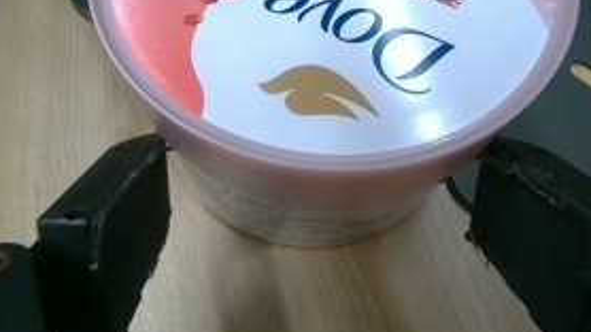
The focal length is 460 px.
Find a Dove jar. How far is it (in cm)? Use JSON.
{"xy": [334, 22], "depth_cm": 7.2}
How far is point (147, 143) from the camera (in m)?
0.087
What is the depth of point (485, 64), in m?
0.070
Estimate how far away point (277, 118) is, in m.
0.067
